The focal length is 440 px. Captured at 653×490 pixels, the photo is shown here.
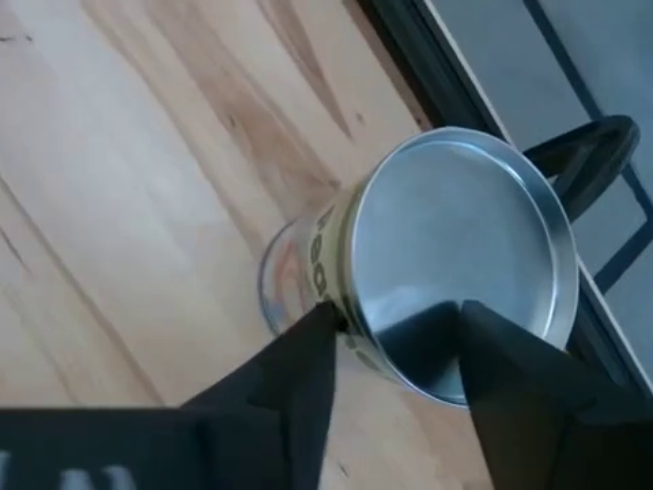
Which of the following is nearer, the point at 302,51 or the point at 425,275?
the point at 425,275

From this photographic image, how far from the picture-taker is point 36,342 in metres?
0.167

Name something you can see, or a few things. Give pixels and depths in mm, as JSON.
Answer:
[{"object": "silver-topped can", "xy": [459, 259], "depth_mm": 117}]

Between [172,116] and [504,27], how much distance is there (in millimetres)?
1552

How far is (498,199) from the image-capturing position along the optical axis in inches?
4.83

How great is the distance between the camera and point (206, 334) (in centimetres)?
18.8

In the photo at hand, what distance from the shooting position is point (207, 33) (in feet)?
0.683

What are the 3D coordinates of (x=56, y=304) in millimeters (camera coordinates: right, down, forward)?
(-102, 22, 171)

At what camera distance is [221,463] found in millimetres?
37

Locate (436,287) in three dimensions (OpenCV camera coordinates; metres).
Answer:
(0.029, 0.011, 0.114)

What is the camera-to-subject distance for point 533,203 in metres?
0.126

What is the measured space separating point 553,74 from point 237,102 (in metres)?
1.627

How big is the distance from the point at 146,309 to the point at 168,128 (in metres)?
0.078

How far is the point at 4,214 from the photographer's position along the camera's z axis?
0.557ft

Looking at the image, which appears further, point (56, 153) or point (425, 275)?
point (56, 153)

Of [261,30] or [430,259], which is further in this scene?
[261,30]

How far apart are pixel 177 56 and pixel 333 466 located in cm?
19.8

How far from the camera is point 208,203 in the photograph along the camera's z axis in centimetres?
19.7
